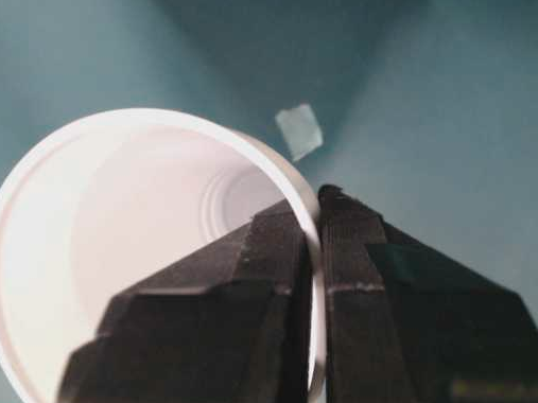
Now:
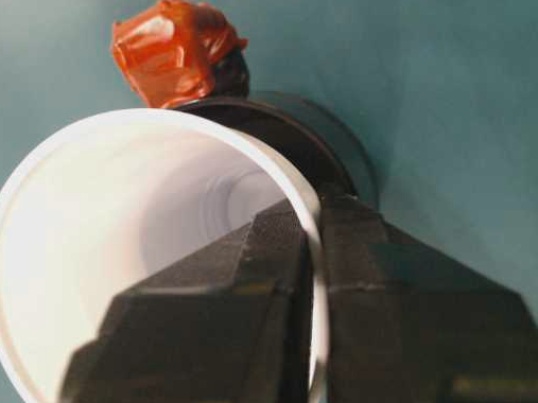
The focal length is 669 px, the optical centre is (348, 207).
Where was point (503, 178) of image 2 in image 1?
out of view
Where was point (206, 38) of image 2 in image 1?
out of view
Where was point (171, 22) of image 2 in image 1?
out of view
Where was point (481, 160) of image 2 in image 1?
out of view
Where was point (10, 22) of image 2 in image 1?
out of view
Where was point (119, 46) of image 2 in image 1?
out of view
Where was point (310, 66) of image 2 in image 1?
out of view
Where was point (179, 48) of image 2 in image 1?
out of view
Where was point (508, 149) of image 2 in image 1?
out of view
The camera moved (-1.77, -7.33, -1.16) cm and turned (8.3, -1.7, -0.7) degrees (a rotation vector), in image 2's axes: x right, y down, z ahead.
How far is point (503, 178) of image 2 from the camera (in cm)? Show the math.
Same point in image 1: out of view, so can't triangulate
Estimated depth ≈ 22.4 cm
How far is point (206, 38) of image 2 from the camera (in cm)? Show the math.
Same point in image 1: out of view, so can't triangulate
Estimated depth ≈ 17.3 cm
